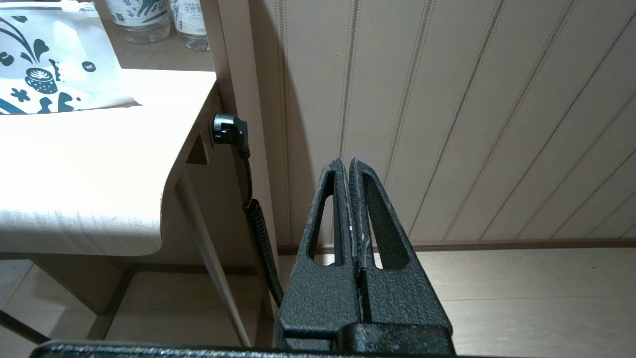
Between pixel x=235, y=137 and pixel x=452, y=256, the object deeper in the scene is pixel x=452, y=256.
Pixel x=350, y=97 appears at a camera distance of 687 millimeters.
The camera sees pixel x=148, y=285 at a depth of 1066 millimeters.
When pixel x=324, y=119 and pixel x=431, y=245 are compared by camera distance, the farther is pixel x=431, y=245.
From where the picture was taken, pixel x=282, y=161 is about 826 millimeters away.
